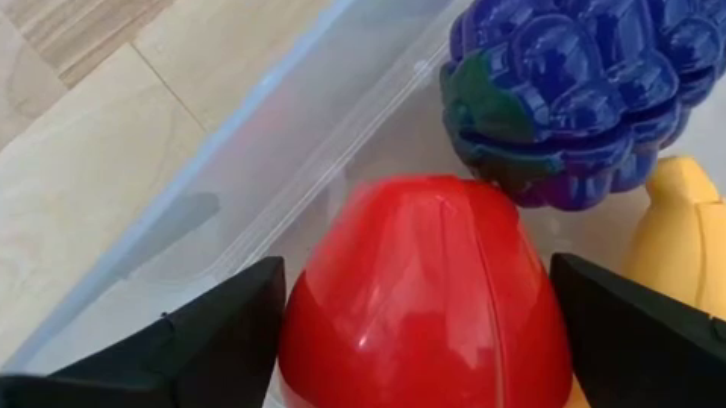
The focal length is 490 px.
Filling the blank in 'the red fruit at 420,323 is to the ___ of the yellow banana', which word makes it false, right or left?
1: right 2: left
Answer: 1
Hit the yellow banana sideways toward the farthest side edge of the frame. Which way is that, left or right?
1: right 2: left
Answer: 2
